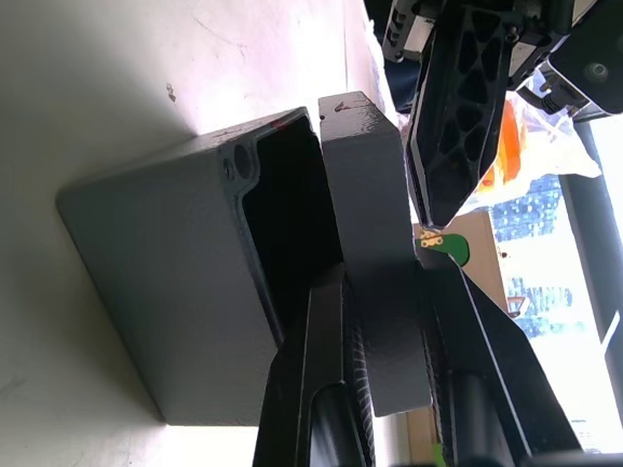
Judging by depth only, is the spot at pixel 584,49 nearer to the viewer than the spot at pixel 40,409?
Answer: nope
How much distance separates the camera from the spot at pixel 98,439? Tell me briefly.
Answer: About 94 mm from the camera.
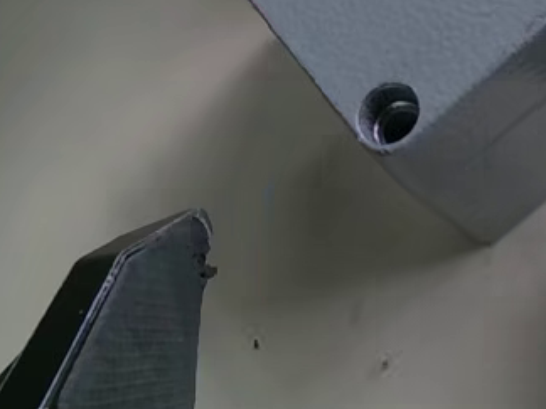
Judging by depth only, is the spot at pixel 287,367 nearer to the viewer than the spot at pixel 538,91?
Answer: nope
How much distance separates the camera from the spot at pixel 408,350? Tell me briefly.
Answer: About 125 mm from the camera.
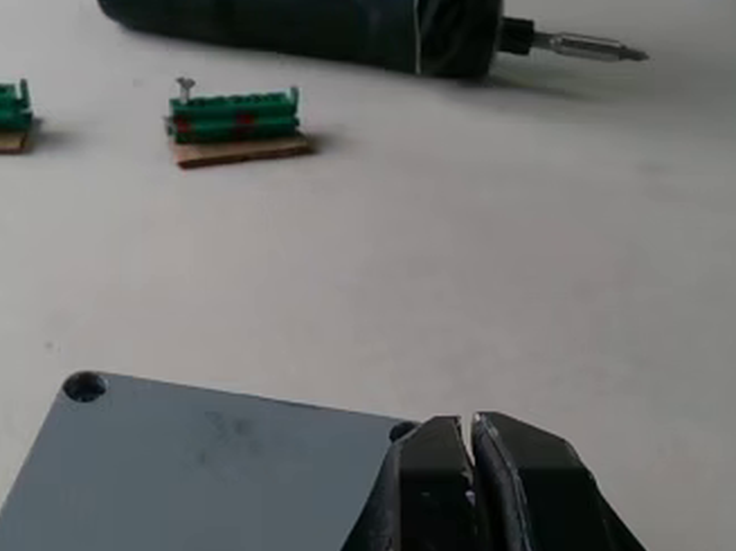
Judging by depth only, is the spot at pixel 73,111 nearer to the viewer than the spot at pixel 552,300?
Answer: nope
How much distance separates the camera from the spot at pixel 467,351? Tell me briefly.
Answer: About 265 mm from the camera.
